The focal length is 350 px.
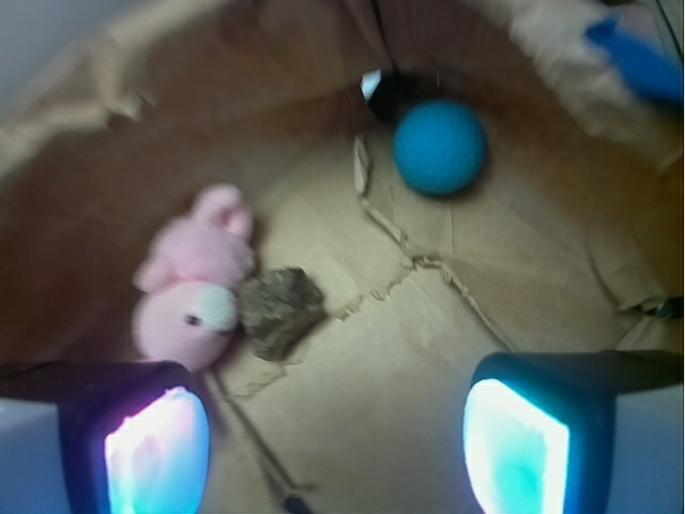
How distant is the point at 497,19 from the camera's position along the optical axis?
82mm

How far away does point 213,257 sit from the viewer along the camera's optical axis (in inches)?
5.78

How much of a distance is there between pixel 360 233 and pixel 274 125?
6.9 cm

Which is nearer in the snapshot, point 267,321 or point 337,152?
point 267,321

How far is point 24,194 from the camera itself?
10.4cm

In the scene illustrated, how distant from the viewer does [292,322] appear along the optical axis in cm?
14.3

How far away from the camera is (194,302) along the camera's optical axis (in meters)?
0.135

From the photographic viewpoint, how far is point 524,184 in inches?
6.47

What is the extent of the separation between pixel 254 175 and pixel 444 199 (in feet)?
0.317

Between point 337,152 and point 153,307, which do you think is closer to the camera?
point 153,307

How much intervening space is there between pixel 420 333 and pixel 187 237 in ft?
0.350

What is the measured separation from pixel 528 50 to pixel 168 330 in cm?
14.1

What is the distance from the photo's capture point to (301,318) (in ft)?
0.474

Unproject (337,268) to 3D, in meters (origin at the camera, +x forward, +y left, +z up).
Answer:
(0.167, -0.006, -0.003)

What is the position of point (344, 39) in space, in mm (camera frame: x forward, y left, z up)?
(121, -7, 79)

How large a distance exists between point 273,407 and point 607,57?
15.9cm

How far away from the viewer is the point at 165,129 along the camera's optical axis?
0.142m

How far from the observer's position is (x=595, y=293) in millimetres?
146

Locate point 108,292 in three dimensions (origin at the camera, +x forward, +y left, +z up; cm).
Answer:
(16.7, 10.5, -1.5)

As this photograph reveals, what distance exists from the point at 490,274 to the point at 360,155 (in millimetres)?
80
